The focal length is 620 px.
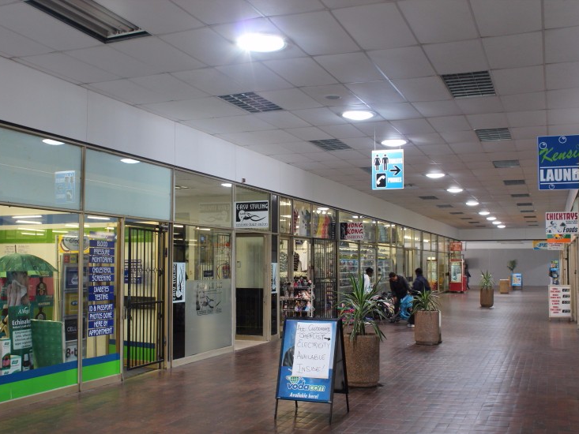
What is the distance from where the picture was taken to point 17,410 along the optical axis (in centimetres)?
675

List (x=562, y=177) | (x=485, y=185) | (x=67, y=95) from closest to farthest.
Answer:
(x=562, y=177)
(x=67, y=95)
(x=485, y=185)

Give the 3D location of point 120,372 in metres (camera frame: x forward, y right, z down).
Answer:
(8.60, -2.38, 2.18)

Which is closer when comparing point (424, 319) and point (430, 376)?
point (430, 376)

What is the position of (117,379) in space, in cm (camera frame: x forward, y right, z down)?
(852, -240, 226)

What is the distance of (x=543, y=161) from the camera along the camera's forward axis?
21.2 ft

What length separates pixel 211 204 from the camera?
1103cm

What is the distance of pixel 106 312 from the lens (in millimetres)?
8380

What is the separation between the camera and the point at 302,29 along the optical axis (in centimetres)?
614

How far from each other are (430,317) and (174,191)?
18.0 ft

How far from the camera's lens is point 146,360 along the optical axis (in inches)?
373

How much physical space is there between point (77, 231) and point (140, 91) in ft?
6.74

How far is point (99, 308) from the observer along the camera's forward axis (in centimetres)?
827

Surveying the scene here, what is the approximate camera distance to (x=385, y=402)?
7.08 metres

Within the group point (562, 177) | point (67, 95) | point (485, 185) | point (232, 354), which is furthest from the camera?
point (485, 185)

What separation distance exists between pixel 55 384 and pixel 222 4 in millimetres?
4973

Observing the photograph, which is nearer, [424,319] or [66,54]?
[66,54]

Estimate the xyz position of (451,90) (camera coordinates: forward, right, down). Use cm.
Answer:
(831, 217, -170)

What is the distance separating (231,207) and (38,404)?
548 centimetres

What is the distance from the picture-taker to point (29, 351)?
7181 millimetres

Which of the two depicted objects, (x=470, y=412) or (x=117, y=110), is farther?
(x=117, y=110)

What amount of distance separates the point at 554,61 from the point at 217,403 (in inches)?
216

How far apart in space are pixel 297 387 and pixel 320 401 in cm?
31
